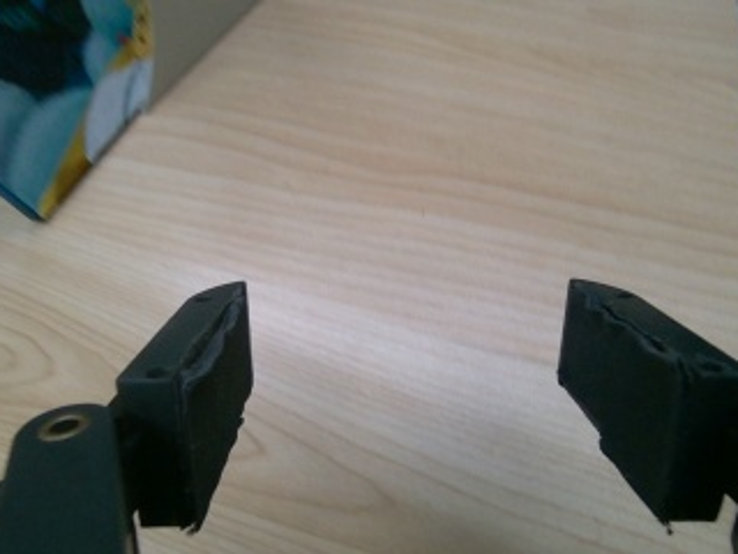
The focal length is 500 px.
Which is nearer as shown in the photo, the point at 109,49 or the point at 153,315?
the point at 153,315

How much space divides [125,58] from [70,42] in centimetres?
2.7

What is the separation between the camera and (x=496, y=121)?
0.793 feet

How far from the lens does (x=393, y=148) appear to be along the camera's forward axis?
230 mm

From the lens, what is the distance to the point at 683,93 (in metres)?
0.254

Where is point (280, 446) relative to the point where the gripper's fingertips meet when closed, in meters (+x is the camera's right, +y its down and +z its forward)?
(-0.034, 0.044, 0.038)

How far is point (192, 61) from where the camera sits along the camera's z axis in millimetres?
274

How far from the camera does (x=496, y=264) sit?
0.623 ft

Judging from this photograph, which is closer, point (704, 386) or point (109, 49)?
point (704, 386)

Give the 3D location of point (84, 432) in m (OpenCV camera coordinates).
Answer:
(-0.034, 0.019, 0.060)

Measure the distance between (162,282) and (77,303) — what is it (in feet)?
0.102

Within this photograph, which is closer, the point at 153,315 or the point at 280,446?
the point at 280,446

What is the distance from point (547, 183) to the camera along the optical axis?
0.709 ft

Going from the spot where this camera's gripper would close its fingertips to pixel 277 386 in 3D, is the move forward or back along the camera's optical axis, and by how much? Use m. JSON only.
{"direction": "forward", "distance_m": 0.049}

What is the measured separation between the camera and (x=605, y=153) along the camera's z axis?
0.227m

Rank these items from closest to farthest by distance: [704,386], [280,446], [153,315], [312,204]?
[704,386], [280,446], [153,315], [312,204]

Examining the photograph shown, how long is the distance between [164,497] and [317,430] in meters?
0.088

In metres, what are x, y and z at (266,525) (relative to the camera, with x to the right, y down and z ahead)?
(-0.028, 0.068, 0.137)

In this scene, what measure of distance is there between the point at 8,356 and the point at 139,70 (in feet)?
0.488

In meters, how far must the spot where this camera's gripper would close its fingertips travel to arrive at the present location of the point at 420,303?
0.068

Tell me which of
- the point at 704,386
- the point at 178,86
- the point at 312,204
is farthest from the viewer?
the point at 178,86

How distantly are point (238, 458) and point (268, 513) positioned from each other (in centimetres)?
1.9

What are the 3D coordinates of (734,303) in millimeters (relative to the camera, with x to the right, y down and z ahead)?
(130, 9, 178)

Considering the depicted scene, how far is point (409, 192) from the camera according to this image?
0.700ft

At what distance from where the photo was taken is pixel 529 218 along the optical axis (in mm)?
204

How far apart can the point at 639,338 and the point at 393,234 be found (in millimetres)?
130

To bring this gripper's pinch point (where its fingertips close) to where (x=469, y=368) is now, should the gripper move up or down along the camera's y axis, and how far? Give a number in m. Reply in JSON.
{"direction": "down", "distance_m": 0.023}
